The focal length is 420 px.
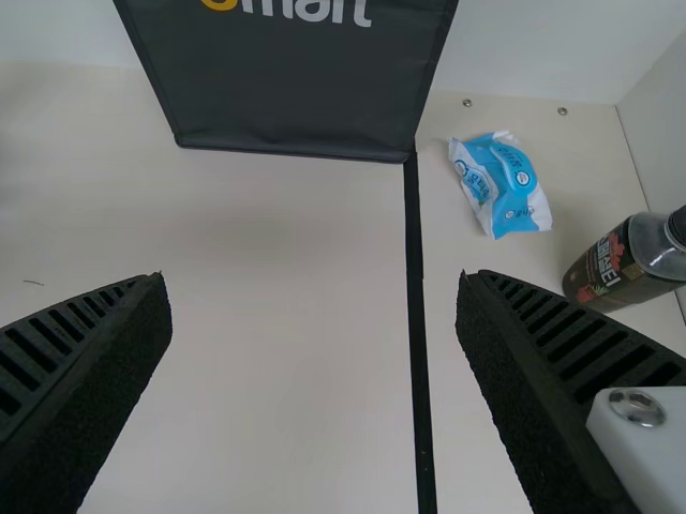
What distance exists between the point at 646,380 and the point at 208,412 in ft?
1.296

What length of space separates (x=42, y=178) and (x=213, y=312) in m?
0.273

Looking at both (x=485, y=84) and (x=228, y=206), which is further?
(x=485, y=84)

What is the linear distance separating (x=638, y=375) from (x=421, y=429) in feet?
1.202

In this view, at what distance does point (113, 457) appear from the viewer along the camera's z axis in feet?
1.231

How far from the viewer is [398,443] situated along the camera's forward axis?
398 millimetres

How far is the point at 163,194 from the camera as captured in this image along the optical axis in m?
0.494

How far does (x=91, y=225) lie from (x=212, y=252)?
0.142 metres

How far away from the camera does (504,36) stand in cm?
52.3

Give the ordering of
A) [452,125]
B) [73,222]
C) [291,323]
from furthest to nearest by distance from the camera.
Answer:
1. [452,125]
2. [73,222]
3. [291,323]

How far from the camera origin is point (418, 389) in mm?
421

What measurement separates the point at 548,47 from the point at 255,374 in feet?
1.742

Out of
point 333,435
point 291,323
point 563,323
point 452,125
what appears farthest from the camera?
point 452,125

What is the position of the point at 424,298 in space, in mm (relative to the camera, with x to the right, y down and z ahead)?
(89, 46, 462)

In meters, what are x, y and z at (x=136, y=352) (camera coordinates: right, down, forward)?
(-0.046, 0.022, 0.094)

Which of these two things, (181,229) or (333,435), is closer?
(333,435)

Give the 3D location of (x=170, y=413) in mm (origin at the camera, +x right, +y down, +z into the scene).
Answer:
(-163, 149, 395)

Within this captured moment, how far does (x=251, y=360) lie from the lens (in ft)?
1.381

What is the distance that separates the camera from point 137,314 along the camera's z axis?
0.095 metres

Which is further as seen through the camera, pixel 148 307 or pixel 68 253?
pixel 68 253

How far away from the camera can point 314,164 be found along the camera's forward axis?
20.75 inches

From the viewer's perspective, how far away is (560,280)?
1.589 ft

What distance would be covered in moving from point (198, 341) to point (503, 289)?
0.379 m
